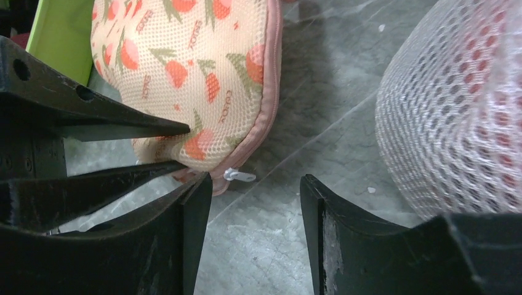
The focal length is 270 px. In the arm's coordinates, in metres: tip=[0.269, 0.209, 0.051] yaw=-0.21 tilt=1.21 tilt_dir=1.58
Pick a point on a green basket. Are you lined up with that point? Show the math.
Green basket: pixel (58, 44)
Going straight down, the gripper lands at: (290, 188)
Offset right in the image ≈ -0.287 m
Offset up in the image ≈ 0.189 m
Image right, in the arm's axes = (cos(yaw), sin(yaw)) = (cos(-0.21), sin(-0.21)) = (0.978, -0.208)
Image up, in the arm's axes = (-sin(yaw), cos(yaw)) = (0.208, 0.978)
Move = offset right · image right + offset up · image up = -0.287 · (0.978, -0.208) + 0.189 · (0.208, 0.978) = (-0.241, 0.245) m
New position = tip + move = (0.269, 0.209) + (-0.241, 0.245) = (0.028, 0.454) m
Distance to move = √((-0.241)² + 0.245²) = 0.344 m
Lined up (within 0.02 m)? 0.344 ≥ 0.02, so no
